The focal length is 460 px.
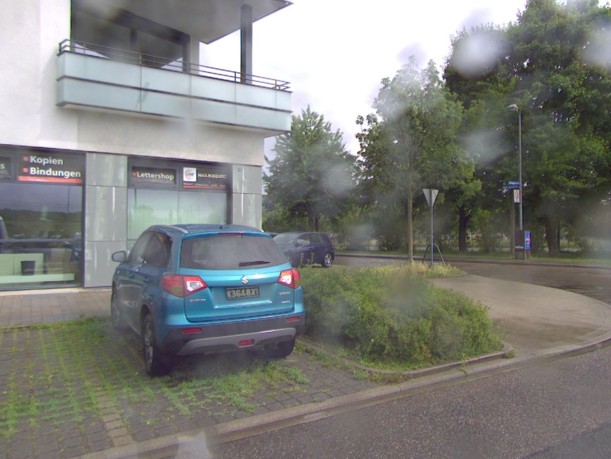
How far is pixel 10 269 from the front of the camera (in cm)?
999

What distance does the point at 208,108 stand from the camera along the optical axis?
460 inches

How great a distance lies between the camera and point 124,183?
35.9ft

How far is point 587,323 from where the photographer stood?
24.5 feet

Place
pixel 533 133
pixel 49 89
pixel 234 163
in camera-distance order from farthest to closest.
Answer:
pixel 533 133 > pixel 234 163 > pixel 49 89

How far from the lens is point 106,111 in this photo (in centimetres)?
1066

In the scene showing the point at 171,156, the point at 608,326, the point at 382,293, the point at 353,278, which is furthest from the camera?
the point at 171,156

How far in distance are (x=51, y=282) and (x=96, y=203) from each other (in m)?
1.96

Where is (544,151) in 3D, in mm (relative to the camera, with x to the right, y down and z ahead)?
(11802, -3700, 22954)

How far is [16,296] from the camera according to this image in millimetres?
9914

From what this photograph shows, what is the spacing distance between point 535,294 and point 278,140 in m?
27.2

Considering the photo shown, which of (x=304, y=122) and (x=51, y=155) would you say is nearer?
(x=51, y=155)

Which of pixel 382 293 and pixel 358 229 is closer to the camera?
pixel 382 293

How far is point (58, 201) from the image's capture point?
33.9ft

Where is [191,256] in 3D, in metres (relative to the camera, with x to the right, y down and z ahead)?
(-1.16, 0.26, 4.64)

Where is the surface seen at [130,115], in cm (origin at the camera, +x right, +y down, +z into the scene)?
(-427, -266, 1096)

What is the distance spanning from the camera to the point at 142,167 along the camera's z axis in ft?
37.7

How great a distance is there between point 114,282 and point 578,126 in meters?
24.6

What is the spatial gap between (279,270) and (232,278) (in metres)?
0.52

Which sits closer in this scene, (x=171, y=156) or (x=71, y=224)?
(x=71, y=224)

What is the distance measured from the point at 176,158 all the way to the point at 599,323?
9.67 meters

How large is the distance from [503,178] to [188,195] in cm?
1802

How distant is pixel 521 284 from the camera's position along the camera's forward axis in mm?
12702
